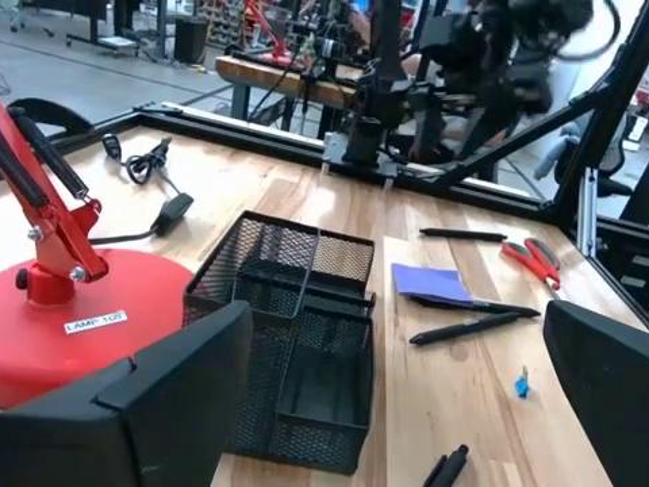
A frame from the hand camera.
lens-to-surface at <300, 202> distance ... 59.6 centimeters
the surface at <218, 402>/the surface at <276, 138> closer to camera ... the surface at <218, 402>
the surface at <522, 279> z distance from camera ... 52.0 centimeters
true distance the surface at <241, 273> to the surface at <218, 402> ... 25.7 centimeters
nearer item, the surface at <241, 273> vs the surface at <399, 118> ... the surface at <241, 273>
